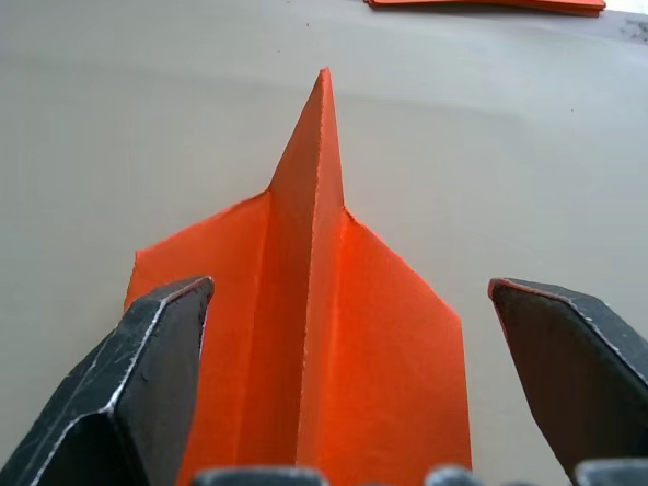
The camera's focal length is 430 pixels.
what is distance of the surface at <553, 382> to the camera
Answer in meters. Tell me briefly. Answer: The estimated depth of the surface at <553, 382> from the camera is 0.077 m.
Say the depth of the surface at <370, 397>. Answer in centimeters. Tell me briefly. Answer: The depth of the surface at <370, 397> is 11.5 cm.
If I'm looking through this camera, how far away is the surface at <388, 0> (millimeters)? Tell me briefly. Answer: The estimated depth of the surface at <388, 0> from the camera is 275 mm.
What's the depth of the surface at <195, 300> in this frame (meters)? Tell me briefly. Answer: The surface at <195, 300> has a depth from the camera of 0.094 m.
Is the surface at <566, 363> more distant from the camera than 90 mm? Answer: no
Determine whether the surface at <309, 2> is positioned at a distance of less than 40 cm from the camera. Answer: yes
